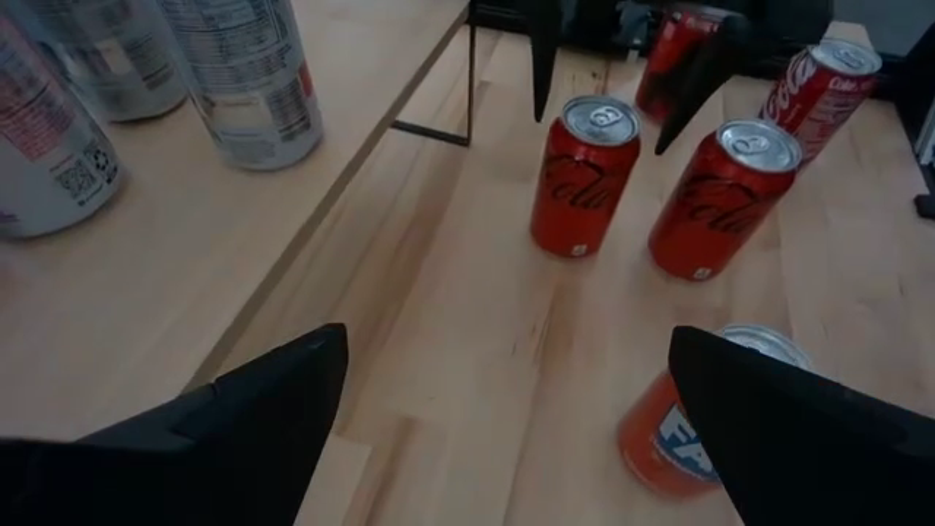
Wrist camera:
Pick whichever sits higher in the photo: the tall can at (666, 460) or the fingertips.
In the photo, the fingertips appear higher than the tall can at (666, 460).
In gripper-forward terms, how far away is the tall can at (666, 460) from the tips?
Around 11.3 cm to go.
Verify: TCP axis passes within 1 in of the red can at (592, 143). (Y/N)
N
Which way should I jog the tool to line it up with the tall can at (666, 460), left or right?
Confirmed: right.
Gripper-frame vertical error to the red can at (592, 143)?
Go 2.6 cm up.
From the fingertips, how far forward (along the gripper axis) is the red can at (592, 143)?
22.3 cm or so.
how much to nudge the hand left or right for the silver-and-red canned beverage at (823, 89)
Maybe 27.4 cm right.
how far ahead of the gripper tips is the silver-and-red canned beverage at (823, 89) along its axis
About 31.0 cm, forward only.
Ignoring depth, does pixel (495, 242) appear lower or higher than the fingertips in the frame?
Pixel (495, 242) is higher in the frame.
